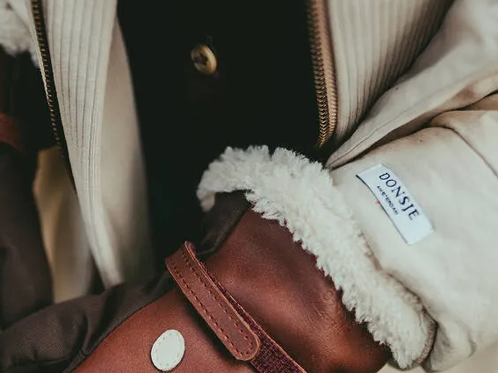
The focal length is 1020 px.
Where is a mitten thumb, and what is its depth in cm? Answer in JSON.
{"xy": [65, 331], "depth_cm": 40.2}
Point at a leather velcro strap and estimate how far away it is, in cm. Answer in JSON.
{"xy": [244, 333], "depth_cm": 36.6}
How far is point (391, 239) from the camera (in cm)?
35.9
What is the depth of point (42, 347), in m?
0.398
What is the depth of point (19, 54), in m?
0.453
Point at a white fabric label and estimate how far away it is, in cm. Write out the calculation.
Location: (397, 203)
Endpoints: (369, 168), (423, 238)
Size in pixels = √((423 - 369)² + (238 - 168)²) = 88 px
Physical size ≈ 3.2 cm
Distance from the camera = focal length × physical size / size in pixels = 1020 × 3.2 / 88 = 37.1 cm
